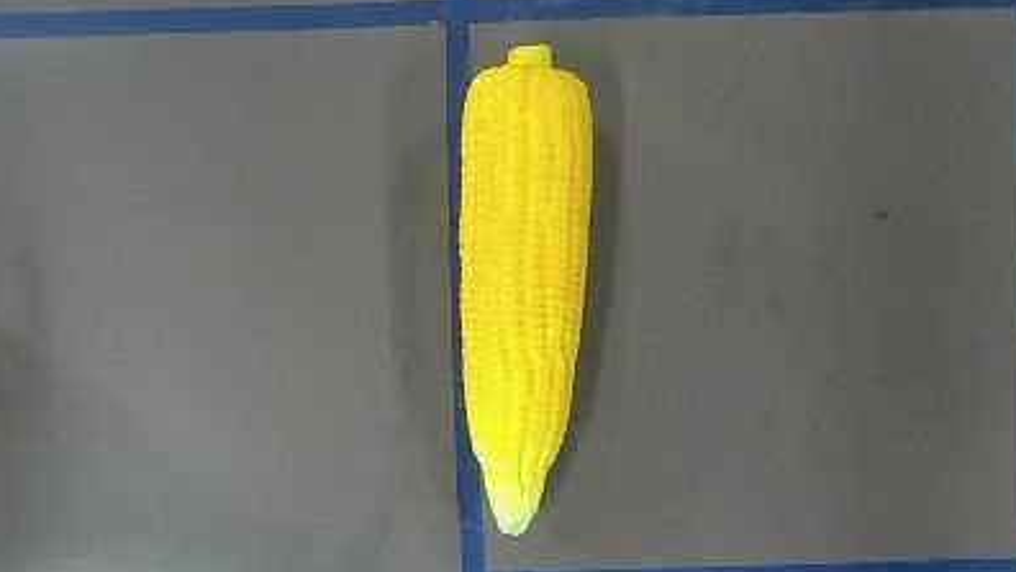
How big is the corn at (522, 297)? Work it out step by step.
Real span ≈ 18.7 cm
Edge pixels: (516, 535), (530, 47)
Span in pixels = √((530 − 516)² + (535 − 47)²) = 488 px
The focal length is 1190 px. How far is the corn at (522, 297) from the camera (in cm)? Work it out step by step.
Depth = focal length × real span / span in pixels = 1190 × 18.7 / 488 = 45.6 cm
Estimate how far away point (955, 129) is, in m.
0.49
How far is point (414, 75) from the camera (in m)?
0.49
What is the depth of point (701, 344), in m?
0.49
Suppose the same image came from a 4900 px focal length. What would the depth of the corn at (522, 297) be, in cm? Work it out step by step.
Depth = focal length × real span / span in pixels = 4900 × 18.7 / 488 = 187.8 cm
